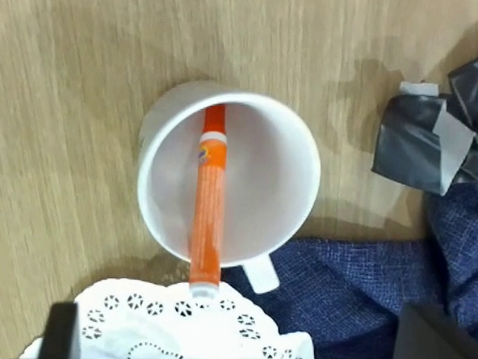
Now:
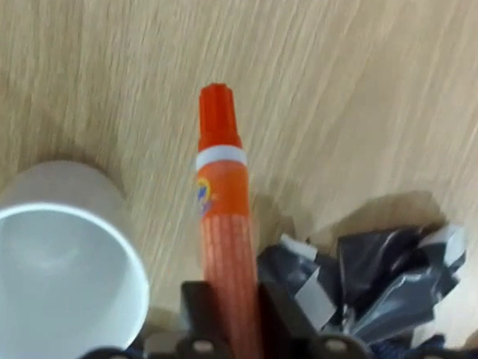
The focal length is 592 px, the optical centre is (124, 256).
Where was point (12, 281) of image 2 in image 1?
[175, 207]
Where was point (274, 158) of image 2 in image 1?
[369, 20]
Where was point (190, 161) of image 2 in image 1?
[294, 49]
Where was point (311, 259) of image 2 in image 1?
[435, 95]
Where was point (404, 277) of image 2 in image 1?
out of view
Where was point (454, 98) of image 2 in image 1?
out of view
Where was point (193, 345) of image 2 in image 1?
on the gripper
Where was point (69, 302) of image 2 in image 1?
[231, 208]
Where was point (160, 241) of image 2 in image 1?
hidden
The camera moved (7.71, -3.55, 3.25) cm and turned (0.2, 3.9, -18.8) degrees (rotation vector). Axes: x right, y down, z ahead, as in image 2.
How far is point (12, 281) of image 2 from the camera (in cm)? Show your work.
Same point in image 1: (175, 207)
Lens distortion: small
With the camera's turn undone = (175, 207) rotated by (-0.2, -3.9, 18.8) degrees = (148, 222)
Parallax in x = 148 − 12 = 136 px
Pixels from centre = 148 − 124 = 24 px
Depth = (focal length × move right − pixels from centre × move ahead) ÷ parallax = (592 × 7.71 − 24 × 3.25) ÷ 136 = (4564.32 − 78) ÷ 136 = 4486.32 ÷ 136 = 33.0 cm
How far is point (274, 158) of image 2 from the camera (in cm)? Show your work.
Same point in image 1: (369, 20)
Lens distortion: small
With the camera's turn undone = (369, 20) rotated by (-0.2, -3.9, 18.8) degrees = (383, 111)
Parallax in x = 383 − 274 = 109 px
Pixels from centre = 383 − 124 = 259 px
Depth = (focal length × move right − pixels from centre × move ahead) ÷ parallax = (592 × 7.71 − 259 × 3.25) ÷ 109 = (4564.32 − 841.75) ÷ 109 = 3722.57 ÷ 109 = 34.2 cm
